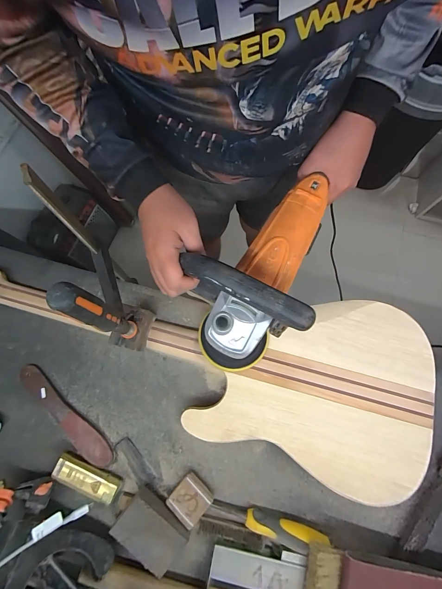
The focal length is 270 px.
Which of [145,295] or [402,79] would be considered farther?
[145,295]

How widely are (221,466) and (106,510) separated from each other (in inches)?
7.72

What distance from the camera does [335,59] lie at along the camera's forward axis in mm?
273

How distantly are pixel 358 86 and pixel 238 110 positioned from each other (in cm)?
19.9

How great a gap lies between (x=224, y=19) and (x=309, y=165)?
10.42 inches

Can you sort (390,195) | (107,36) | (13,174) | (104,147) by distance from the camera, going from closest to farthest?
(107,36)
(104,147)
(13,174)
(390,195)

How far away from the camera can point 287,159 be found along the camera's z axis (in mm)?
410

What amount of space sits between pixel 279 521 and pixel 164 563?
179 mm

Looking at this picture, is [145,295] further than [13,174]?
No

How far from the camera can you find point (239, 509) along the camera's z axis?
438 mm

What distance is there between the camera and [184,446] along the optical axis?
1.543ft

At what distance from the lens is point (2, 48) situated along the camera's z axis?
28.7cm

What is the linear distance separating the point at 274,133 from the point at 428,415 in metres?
0.492

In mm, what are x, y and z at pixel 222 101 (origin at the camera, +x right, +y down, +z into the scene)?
(2, -203, 288)

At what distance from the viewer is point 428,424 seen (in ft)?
1.451

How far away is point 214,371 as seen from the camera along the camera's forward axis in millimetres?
501

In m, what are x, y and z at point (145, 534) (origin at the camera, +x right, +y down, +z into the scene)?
(-0.112, 0.355, 0.406)

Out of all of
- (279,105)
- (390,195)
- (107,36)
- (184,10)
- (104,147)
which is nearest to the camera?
(184,10)

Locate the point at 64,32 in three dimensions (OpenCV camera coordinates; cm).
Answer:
(-17.9, -30.0, 31.4)

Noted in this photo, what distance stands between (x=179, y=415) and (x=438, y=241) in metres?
1.673

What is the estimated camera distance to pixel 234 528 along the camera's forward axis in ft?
1.406

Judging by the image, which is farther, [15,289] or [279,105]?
[15,289]

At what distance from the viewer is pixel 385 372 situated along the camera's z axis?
0.472m
